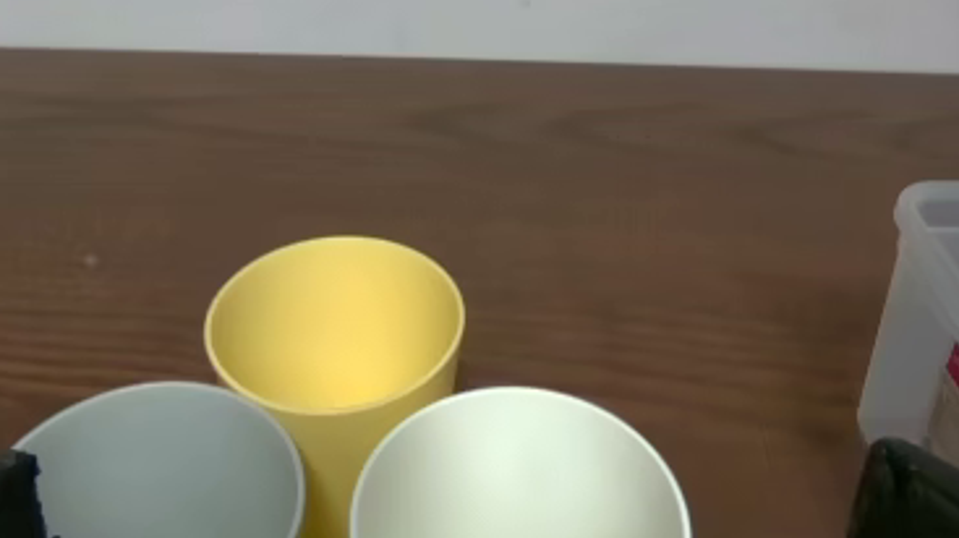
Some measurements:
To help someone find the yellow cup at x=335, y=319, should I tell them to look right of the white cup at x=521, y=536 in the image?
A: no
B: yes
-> A: no
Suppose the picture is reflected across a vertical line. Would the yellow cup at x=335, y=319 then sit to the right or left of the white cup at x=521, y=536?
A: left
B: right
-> B: right
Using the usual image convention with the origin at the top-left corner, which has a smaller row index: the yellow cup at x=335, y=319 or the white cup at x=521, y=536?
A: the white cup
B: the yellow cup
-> B: the yellow cup
